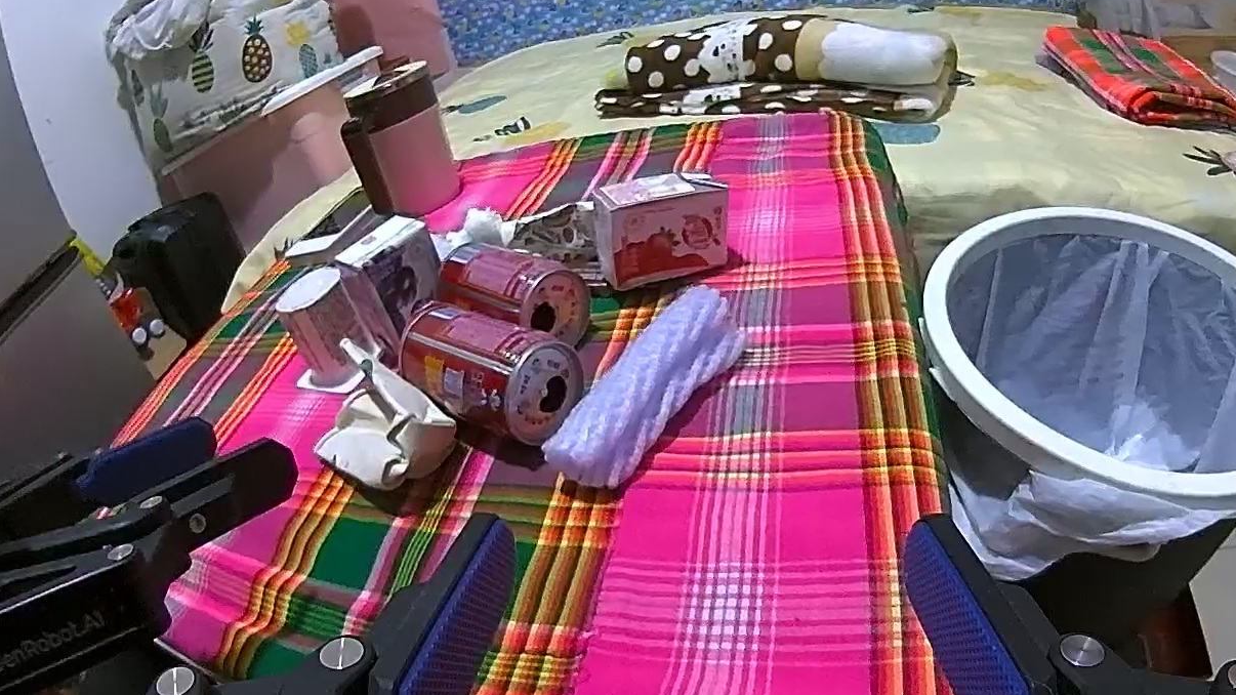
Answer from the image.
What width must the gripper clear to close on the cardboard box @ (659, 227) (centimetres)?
7.5
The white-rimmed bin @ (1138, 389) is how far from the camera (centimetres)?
38.2
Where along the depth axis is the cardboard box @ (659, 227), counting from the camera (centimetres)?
34.0
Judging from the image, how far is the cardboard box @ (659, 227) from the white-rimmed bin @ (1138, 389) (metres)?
0.357
